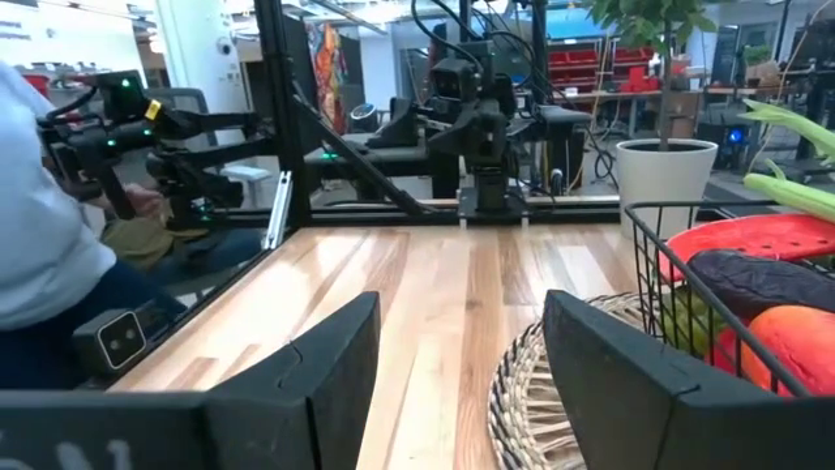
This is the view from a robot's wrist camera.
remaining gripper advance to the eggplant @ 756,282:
15.4 centimeters
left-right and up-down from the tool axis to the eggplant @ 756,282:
21.2 centimeters right and 7.0 centimeters down
